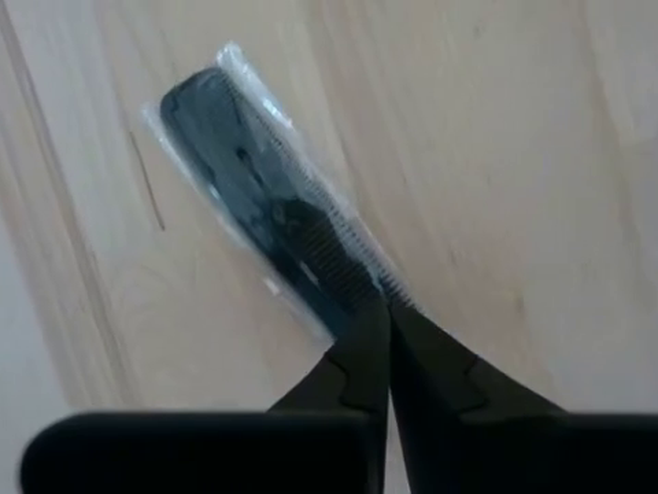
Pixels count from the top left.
Query: What is the distance between the camera and point (x=647, y=181)? Tell me briefly.
Result: It's about 6.0 inches away.
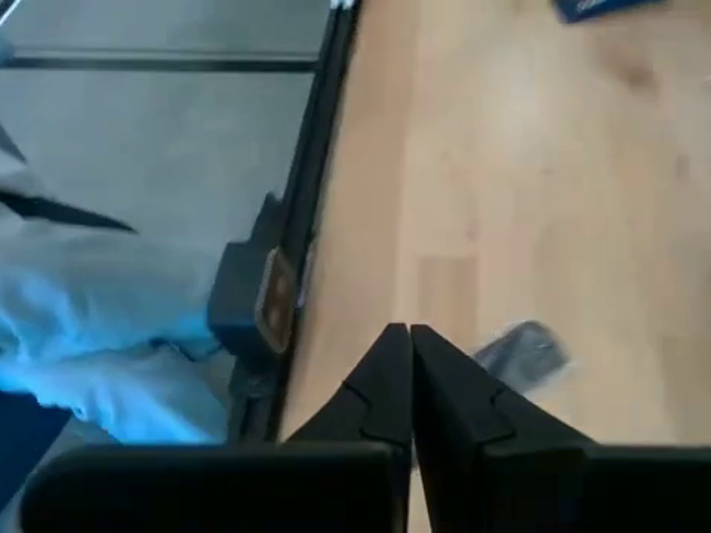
Query: What is the distance between the camera and point (x=347, y=326)? Tell me briefly.
Result: It's about 10.6 inches away.
